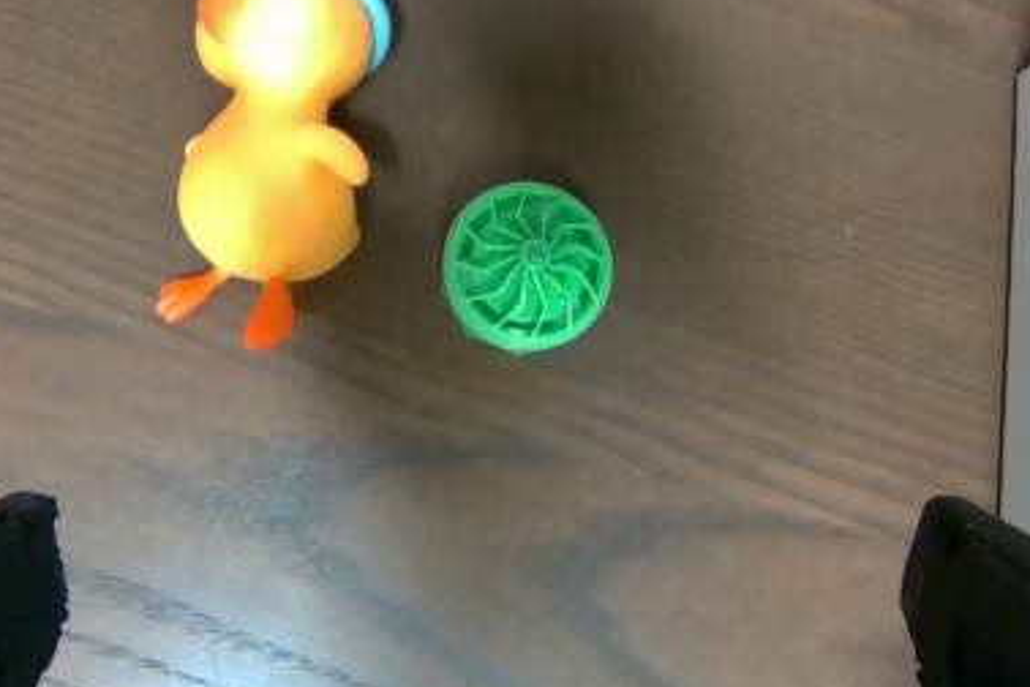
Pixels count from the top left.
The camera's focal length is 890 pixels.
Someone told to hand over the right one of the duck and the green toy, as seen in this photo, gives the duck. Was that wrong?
yes

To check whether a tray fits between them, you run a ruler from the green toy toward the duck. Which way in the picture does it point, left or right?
left

